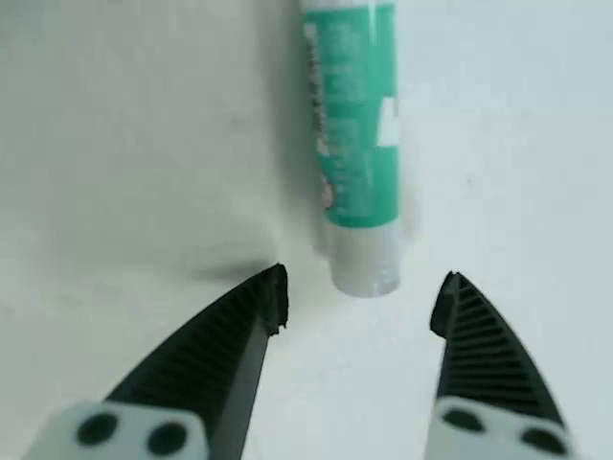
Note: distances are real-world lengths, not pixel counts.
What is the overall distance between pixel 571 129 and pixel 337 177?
0.312 feet

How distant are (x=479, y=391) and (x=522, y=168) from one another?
105 mm

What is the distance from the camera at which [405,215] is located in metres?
0.159

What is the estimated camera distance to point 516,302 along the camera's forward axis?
0.190 m

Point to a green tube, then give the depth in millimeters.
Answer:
(354,126), 121 millimeters

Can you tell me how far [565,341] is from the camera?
208 millimetres

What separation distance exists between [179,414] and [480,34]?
13.5 cm

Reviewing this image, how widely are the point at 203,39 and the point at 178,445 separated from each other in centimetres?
10.0

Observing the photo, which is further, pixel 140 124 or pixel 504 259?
pixel 504 259

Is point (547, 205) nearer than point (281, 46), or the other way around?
point (281, 46)

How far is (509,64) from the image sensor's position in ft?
0.472

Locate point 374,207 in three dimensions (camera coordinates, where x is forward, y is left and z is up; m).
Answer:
(0.133, -0.018, 0.007)

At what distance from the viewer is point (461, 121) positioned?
5.84 inches

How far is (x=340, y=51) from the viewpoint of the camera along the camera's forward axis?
0.113m

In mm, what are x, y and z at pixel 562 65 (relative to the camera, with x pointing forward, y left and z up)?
(149, -85, 57)

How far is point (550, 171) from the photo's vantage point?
6.51 inches

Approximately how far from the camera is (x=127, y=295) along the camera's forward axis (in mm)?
145

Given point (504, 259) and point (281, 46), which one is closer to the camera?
point (281, 46)
